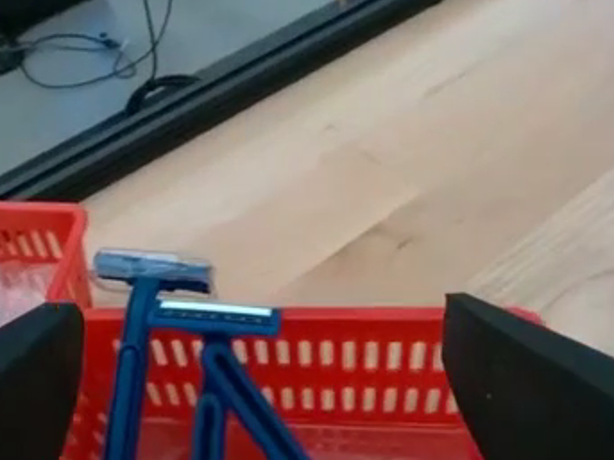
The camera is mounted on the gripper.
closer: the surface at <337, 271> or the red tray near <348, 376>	The red tray near <348, 376>.
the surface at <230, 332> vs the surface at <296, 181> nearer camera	The surface at <230, 332>.
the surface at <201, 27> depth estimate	2005 mm.
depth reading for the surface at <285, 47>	346 mm.
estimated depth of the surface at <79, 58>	1938 mm.
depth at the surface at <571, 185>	288 mm.
